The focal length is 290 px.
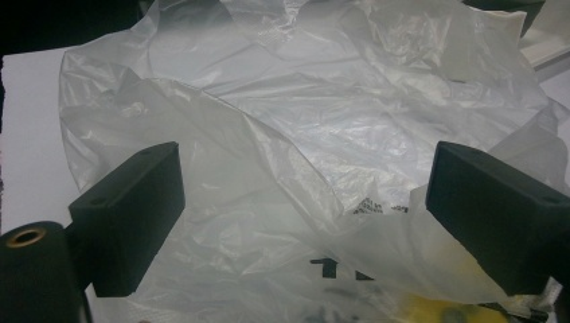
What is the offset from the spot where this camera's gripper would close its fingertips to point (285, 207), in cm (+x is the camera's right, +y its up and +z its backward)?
(-1.0, -1.7, -0.8)

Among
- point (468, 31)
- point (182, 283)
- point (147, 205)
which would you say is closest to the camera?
point (147, 205)

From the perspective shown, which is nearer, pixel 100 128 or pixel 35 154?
pixel 100 128

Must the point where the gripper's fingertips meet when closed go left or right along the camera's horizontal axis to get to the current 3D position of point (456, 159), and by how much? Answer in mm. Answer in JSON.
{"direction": "right", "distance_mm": 40}

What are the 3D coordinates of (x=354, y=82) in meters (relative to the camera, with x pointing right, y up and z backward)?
(0.072, 0.082, -0.303)

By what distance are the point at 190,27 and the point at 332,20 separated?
0.417 ft

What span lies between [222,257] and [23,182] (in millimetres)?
180

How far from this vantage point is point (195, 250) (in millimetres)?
129

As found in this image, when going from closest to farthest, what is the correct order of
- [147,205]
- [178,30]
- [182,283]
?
[147,205] < [182,283] < [178,30]

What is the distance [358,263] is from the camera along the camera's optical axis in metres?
0.100

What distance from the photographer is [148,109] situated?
0.109m

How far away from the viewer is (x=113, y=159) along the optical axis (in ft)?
0.348

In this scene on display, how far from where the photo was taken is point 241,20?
20.0 cm

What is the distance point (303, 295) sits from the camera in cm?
13.7

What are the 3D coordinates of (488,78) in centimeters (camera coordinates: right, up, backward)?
(16.6, 6.8, -23.7)

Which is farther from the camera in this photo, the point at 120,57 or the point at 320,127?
the point at 320,127

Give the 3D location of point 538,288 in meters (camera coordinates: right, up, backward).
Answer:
(0.058, -0.029, -0.066)

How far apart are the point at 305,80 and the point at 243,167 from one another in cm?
20.9

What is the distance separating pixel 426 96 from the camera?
0.865 feet

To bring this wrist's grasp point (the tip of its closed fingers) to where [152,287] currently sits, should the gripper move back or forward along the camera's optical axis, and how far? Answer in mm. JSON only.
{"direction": "forward", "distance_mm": 31}

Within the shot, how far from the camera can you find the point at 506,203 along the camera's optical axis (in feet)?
0.226

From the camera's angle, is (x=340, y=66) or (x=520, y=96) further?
(x=340, y=66)

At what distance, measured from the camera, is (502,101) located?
225 mm

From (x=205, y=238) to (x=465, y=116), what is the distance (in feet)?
0.739

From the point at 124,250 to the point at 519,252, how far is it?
3.55 inches

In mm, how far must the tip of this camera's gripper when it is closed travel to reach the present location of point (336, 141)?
143

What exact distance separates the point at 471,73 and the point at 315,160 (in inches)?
6.22
